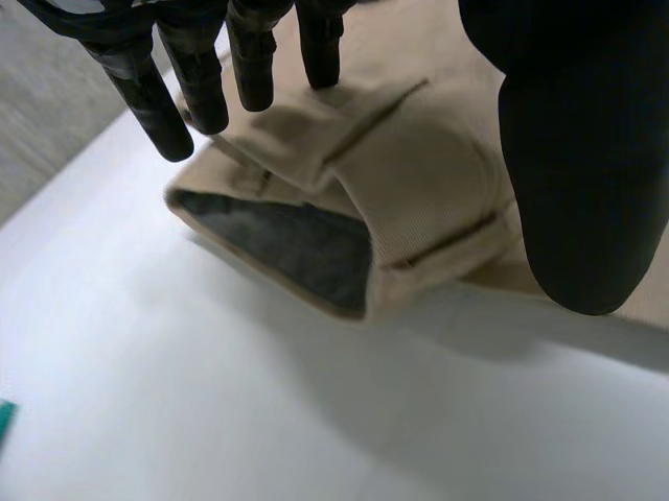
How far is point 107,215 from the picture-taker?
419mm

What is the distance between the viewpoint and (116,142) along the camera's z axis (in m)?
0.498

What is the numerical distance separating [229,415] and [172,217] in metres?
0.205

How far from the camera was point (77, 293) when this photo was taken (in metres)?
0.362

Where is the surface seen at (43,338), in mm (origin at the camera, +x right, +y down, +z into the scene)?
(-245, 71, 342)

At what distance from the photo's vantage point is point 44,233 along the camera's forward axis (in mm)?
432

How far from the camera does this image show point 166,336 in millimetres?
307

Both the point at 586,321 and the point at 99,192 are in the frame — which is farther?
the point at 99,192

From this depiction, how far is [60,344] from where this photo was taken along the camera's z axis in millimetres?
333

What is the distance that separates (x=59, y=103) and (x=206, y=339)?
39.0 cm

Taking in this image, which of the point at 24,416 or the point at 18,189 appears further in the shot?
the point at 18,189

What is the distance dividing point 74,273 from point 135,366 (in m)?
0.142

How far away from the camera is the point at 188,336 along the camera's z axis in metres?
0.300

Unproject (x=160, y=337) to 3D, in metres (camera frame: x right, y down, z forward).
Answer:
(-0.132, 0.063, 0.308)

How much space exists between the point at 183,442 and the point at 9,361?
0.195 metres

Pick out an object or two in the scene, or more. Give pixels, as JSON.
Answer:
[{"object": "tan cloth", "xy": [418, 177]}]

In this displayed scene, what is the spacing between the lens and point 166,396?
0.277 meters
